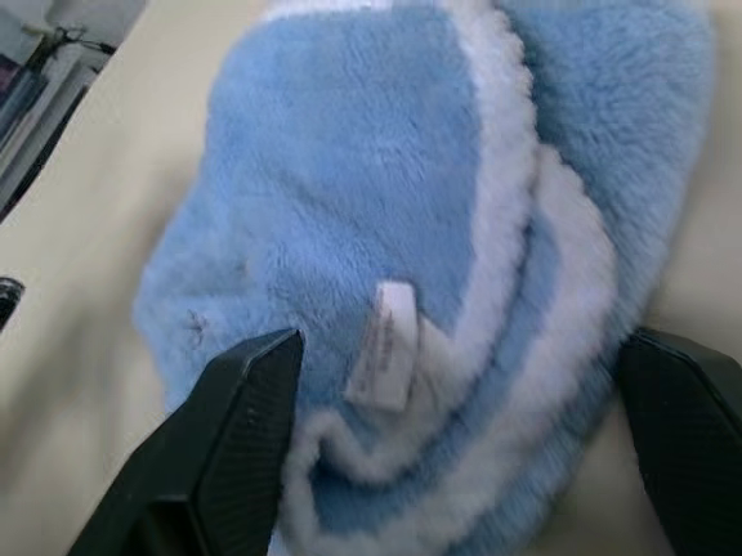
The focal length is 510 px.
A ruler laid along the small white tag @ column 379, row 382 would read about 0.02 m.
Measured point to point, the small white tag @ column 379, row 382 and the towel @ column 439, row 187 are 0.04 m apart.
